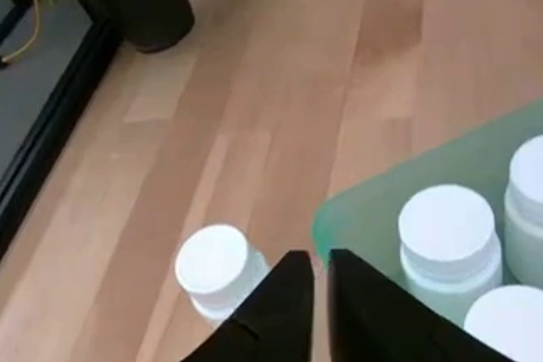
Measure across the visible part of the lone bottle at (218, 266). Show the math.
True size ≈ 3.4 cm
Edge pixels: (188, 295), (246, 241)
Size in the image = √((246 − 188)² + (295 − 241)²) = 79 px
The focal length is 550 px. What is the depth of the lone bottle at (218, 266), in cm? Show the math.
Distance = focal length × true size / size in the image = 550 × 3.4 / 79 = 23.7 cm
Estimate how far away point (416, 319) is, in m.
0.076
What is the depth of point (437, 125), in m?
0.331
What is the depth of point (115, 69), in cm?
50.1
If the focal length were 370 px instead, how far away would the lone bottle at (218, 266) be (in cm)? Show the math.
Distance = focal length × true size / size in the image = 370 × 3.4 / 79 = 15.9 cm
